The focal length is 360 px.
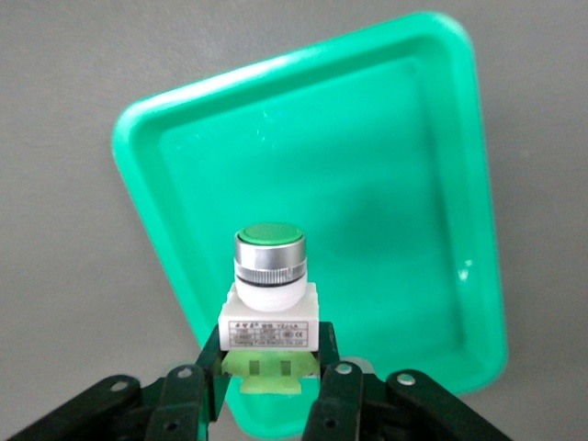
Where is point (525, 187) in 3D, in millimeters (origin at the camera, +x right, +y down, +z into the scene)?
(198, -32, 307)

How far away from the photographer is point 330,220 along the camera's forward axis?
1.016 ft

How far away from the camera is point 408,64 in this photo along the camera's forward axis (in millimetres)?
269

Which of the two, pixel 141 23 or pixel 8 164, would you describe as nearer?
pixel 141 23

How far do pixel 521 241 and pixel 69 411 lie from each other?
0.352 metres

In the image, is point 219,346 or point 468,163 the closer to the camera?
point 219,346

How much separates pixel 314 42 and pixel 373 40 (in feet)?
0.151

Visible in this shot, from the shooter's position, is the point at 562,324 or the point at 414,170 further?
the point at 562,324

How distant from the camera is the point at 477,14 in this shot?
0.263 m

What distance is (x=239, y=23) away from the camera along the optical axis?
0.259m

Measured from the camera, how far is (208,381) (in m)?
0.122

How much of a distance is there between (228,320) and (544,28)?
1.019 ft

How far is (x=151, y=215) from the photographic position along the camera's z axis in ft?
0.897

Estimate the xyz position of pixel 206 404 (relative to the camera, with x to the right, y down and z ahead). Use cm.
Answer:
(-3.0, 5.9, 11.6)

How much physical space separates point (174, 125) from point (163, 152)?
0.94 inches

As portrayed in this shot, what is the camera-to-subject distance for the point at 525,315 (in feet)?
1.145

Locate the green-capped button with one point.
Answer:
(270, 289)

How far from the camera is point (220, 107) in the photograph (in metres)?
0.271
